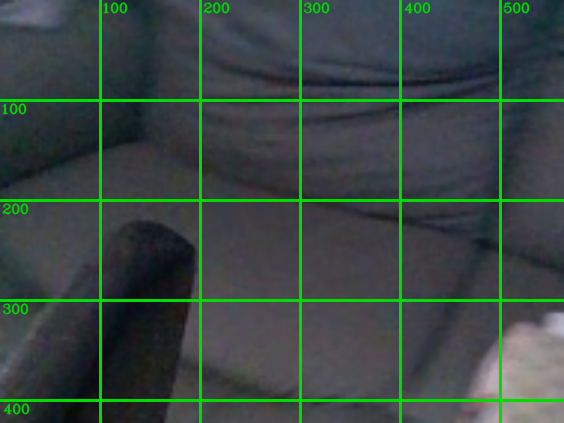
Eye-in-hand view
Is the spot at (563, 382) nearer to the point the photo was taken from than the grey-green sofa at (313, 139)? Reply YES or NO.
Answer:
YES.
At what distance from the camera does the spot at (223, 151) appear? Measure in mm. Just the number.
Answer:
814
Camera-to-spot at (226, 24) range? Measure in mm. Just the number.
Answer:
778
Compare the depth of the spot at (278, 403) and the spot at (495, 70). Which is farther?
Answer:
spot at (495, 70)
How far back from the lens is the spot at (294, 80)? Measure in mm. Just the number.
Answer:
754
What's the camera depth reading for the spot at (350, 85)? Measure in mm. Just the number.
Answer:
736
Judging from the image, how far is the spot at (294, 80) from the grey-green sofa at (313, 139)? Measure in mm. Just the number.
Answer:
76
